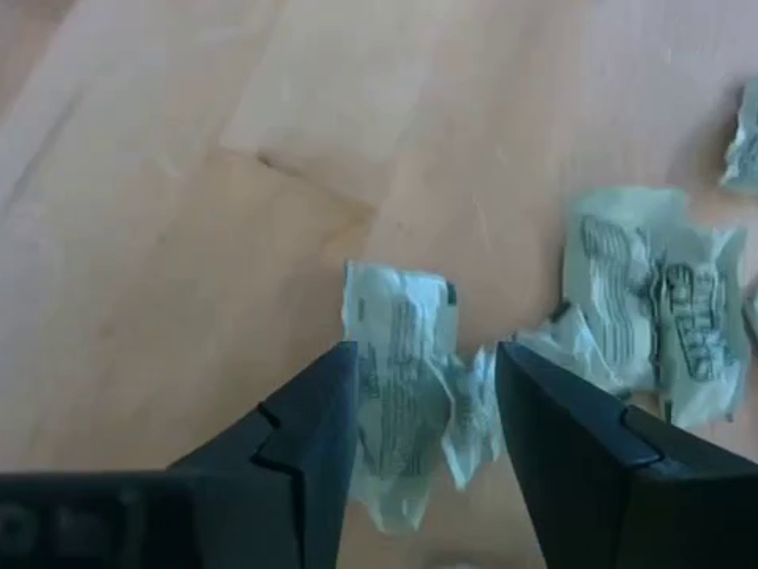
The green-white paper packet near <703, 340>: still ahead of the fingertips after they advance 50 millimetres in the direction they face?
no
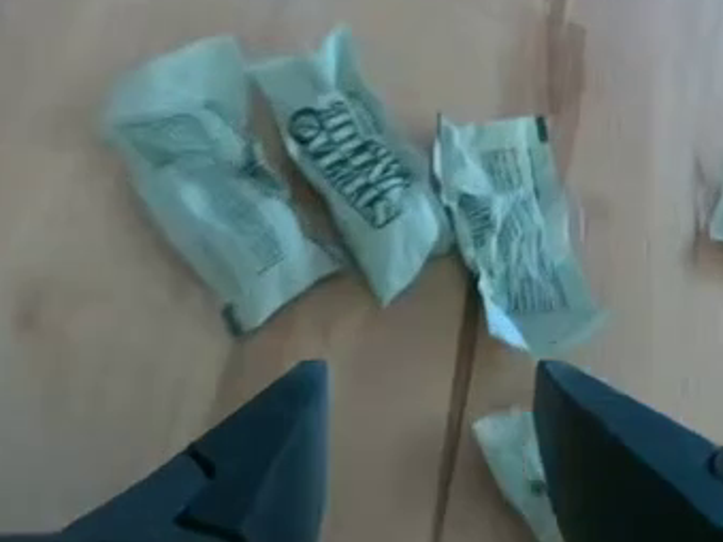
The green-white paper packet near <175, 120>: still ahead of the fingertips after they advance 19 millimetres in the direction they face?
yes
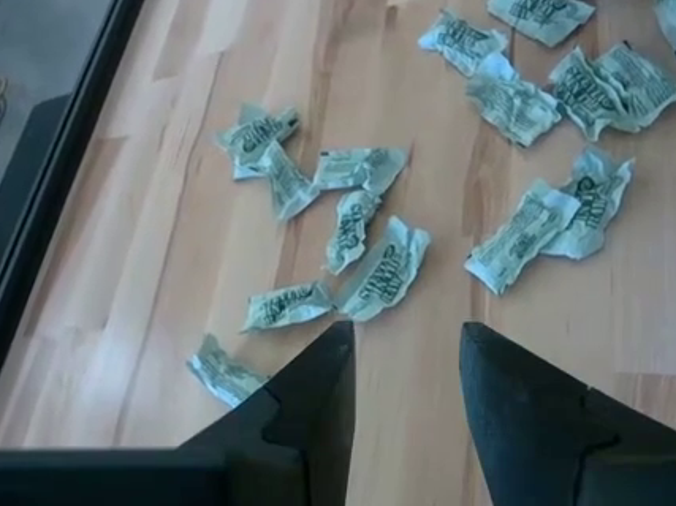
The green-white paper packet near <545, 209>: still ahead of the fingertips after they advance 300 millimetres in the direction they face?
no
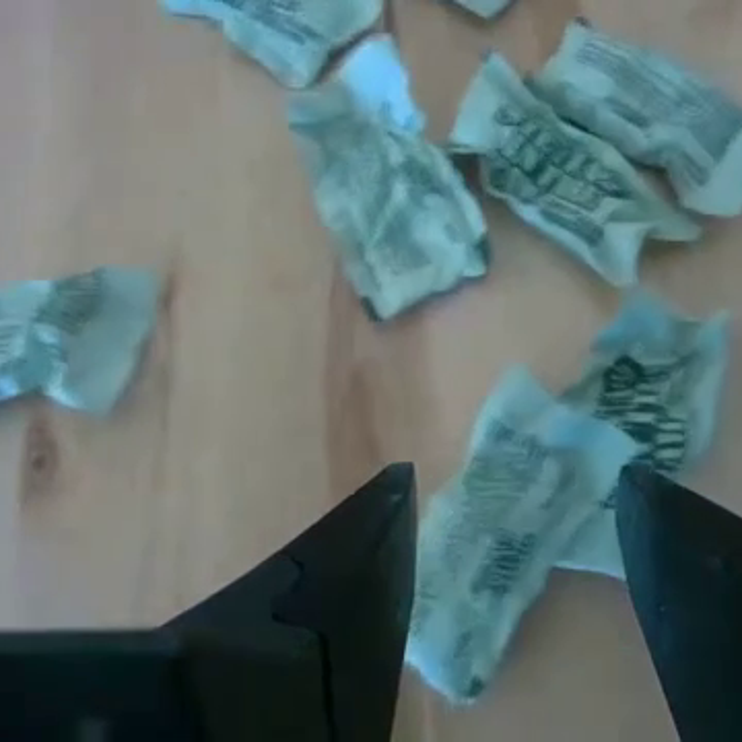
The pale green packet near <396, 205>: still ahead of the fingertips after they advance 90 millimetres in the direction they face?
no
